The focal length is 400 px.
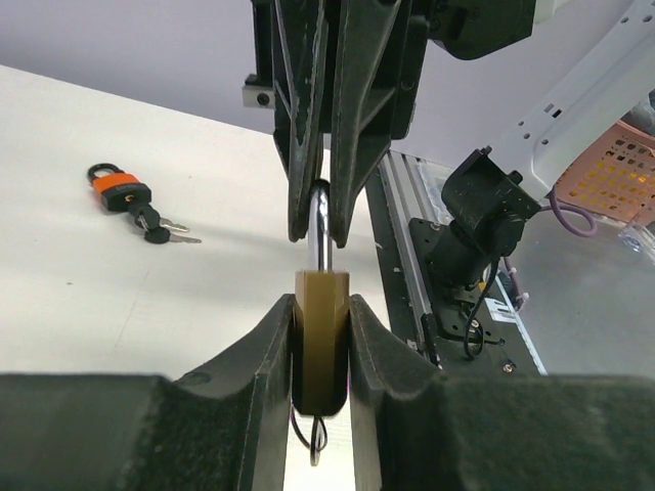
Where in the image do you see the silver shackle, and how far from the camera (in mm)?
(319, 226), 122 mm

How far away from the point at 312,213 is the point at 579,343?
0.480 meters

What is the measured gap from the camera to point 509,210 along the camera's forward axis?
15.19 inches

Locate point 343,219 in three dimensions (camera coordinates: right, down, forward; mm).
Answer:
(4, -10, 122)

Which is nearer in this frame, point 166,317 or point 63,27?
point 166,317

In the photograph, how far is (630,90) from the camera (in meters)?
0.332

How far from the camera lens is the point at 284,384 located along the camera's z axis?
9.4 centimetres

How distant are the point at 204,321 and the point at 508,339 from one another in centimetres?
32.1

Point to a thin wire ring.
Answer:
(314, 435)

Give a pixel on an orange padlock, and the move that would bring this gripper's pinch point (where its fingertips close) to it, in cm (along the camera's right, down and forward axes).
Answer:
(119, 188), offset (-21.0, -8.2, 25.2)

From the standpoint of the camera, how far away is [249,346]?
0.094 m

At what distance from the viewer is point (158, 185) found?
46.0cm

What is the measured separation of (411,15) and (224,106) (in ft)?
1.870

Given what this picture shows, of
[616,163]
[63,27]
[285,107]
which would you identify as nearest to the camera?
[285,107]

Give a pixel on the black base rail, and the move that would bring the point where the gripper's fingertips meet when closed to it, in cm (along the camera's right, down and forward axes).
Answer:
[393, 276], offset (8.0, 1.2, 32.8)

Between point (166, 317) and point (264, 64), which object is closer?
point (264, 64)

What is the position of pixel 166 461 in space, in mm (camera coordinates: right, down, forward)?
(-15, 19, 35)

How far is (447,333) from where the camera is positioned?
1.345 ft

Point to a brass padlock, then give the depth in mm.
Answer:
(319, 301), 108 mm

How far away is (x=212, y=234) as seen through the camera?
1.398 ft

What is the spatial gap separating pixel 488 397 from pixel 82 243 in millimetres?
412

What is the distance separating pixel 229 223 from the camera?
44.9 centimetres
